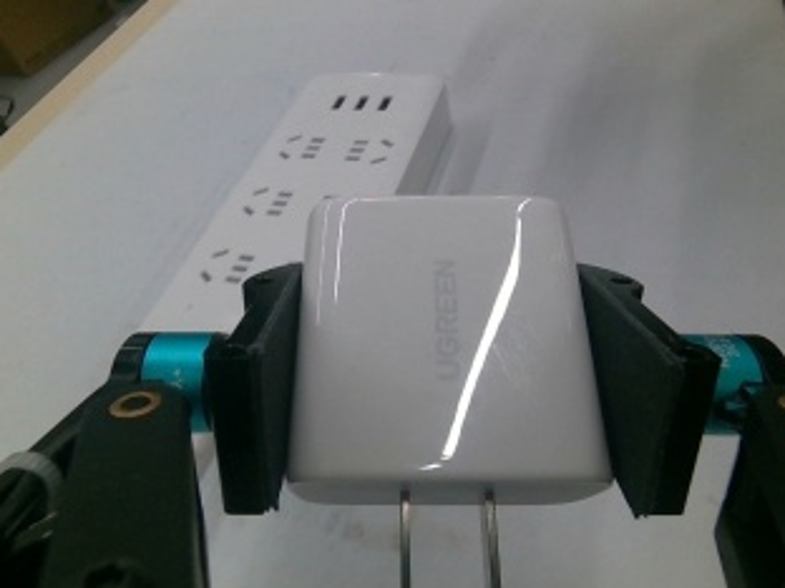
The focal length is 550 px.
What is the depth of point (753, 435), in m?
0.068
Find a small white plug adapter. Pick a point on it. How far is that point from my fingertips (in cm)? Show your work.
Where the fingertips would meet: pixel (437, 332), depth ~ 11.2 cm
Small white plug adapter: pixel (444, 413), depth ~ 8.8 cm
Ahead = object depth - fingertip depth = 8.8 - 11.2 = -2.4 cm
Right of the fingertips ~ -0.1 cm
Down from the fingertips ~ 1.2 cm
Total distance = sqrt(ahead**2 + right**2 + down**2) = sqrt((-2.4)**2 + (-0.1)**2 + 1.2**2) = 2.7 cm
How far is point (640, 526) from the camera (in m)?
0.173
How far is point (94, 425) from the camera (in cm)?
6.7
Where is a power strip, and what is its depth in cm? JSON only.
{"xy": [356, 141], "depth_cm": 28.3}
